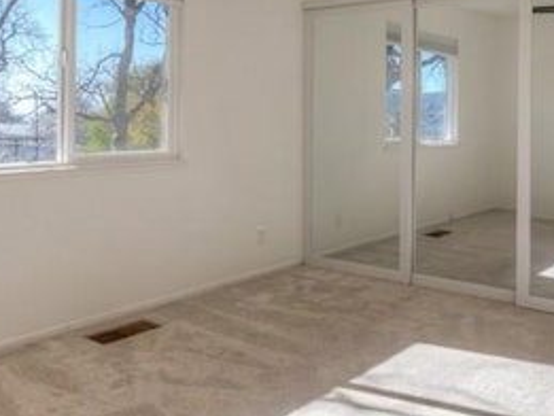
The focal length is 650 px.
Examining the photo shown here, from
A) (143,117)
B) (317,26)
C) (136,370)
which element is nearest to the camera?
(136,370)

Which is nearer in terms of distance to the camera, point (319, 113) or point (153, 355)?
point (153, 355)

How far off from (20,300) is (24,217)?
42 centimetres

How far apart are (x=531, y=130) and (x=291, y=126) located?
1.78 metres

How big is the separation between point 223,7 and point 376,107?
1.33 meters

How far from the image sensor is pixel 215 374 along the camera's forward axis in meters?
3.11

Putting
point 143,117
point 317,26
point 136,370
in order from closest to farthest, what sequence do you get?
point 136,370 → point 143,117 → point 317,26

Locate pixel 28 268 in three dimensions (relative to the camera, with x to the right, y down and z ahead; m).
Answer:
(-1.26, 0.29, 3.48)

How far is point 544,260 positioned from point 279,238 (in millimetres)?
1888

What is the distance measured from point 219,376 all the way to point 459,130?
2527mm

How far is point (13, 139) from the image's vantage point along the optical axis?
3.39 meters

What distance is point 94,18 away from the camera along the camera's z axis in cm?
366

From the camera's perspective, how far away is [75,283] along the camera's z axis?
3.71 meters

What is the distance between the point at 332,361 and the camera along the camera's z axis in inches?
128

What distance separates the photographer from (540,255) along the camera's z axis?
13.5 feet

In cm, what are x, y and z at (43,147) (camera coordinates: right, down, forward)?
(-124, -34, 353)

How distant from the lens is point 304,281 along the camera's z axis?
469cm

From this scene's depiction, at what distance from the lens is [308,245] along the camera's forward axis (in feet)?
17.0

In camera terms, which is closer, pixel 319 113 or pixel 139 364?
pixel 139 364

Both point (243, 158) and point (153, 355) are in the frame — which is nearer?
point (153, 355)

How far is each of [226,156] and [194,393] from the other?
1.95 meters

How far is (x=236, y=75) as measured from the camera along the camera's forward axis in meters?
4.47

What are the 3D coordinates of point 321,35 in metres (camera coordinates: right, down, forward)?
(0.35, -1.36, 4.96)
